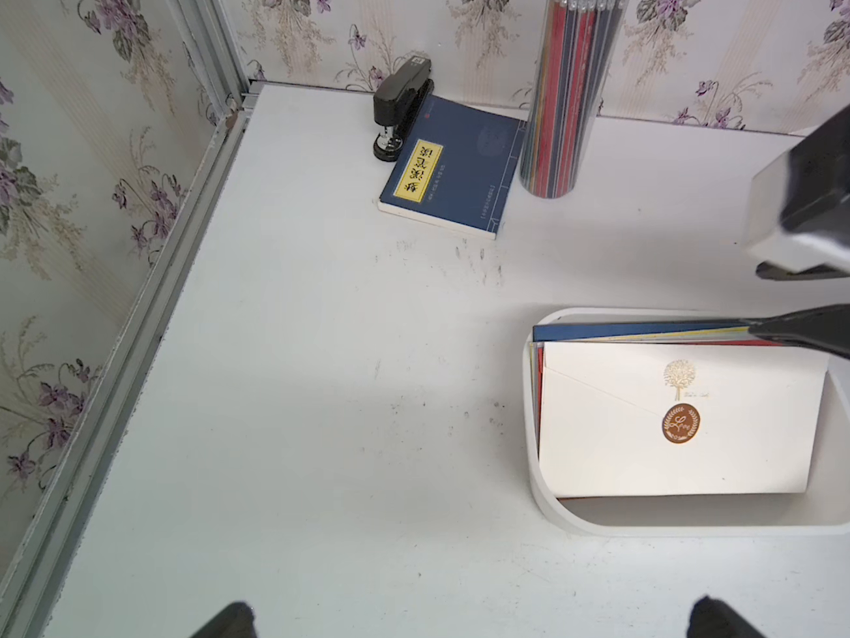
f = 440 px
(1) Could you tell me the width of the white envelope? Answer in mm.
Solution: 108
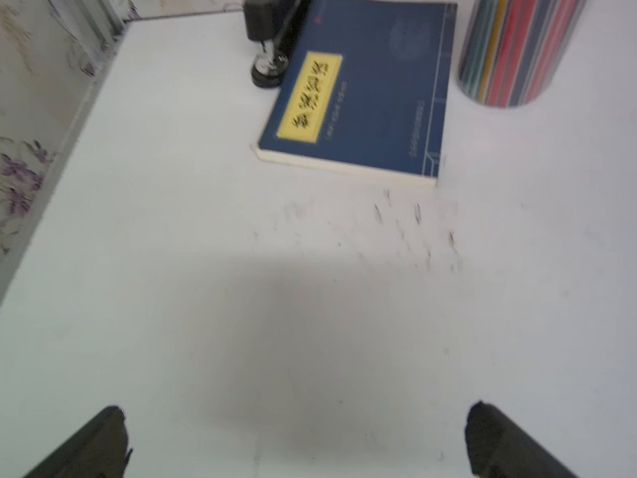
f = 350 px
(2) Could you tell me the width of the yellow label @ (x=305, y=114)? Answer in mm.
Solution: 30
